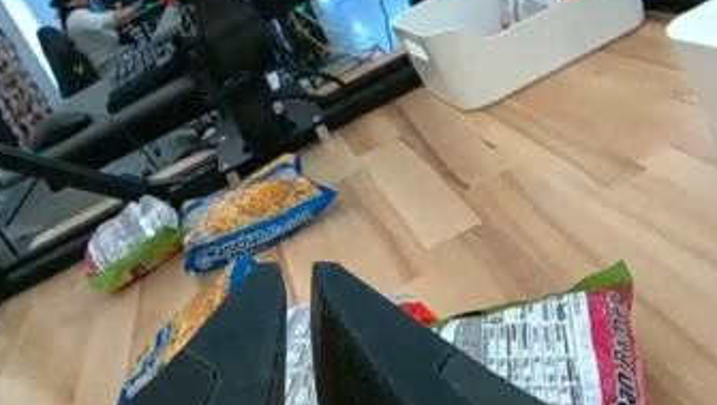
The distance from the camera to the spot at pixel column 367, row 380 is 3.2 in.
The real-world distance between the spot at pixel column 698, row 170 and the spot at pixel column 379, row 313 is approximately 15.6 in.
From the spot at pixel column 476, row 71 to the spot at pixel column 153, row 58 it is 24.8 in.
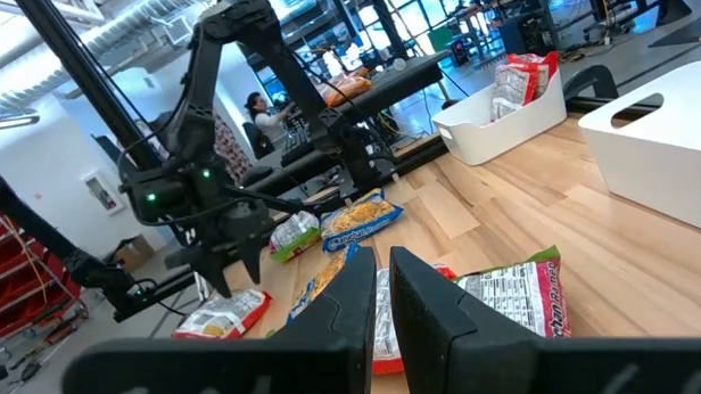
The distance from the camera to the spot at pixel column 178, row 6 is 149.7 in.
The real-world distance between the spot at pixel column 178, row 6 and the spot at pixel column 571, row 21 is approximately 163.7 in.
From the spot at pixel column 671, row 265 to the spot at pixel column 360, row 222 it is 15.3 in.
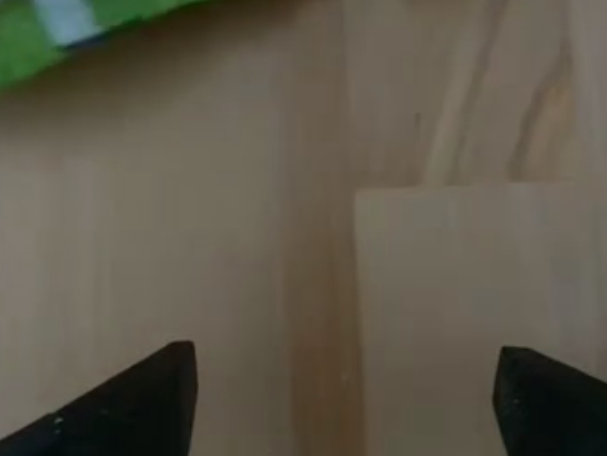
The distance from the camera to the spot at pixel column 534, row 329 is 4.6 in.
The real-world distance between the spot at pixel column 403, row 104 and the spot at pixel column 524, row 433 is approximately 2.6 in.
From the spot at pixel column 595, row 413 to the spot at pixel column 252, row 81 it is 3.4 in.
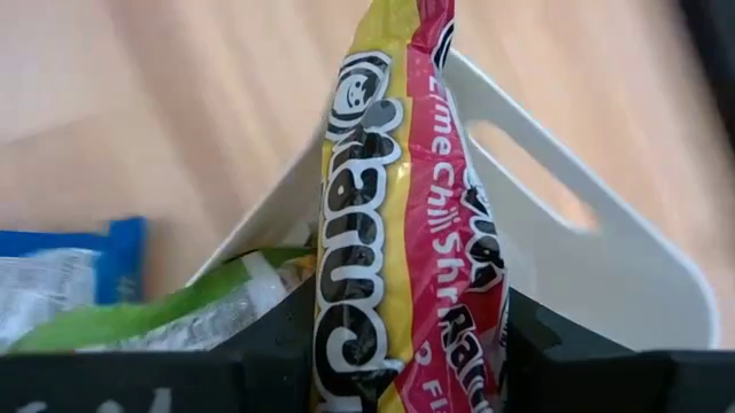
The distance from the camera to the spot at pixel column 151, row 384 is 1.4 in.
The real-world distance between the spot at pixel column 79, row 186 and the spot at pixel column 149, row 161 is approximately 1.3 in.
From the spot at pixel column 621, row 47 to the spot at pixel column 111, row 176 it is 10.7 in.
